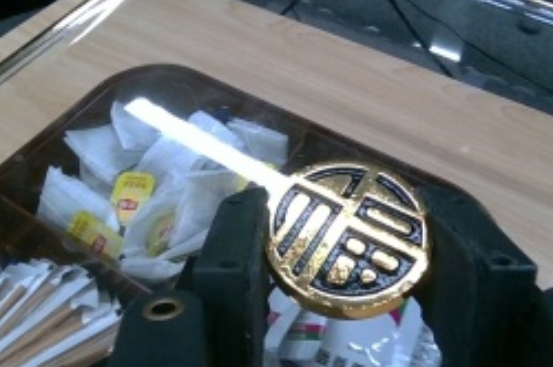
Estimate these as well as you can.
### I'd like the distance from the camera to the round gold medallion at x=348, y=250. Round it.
Estimated at 0.09m.

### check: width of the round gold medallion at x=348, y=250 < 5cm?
Yes.

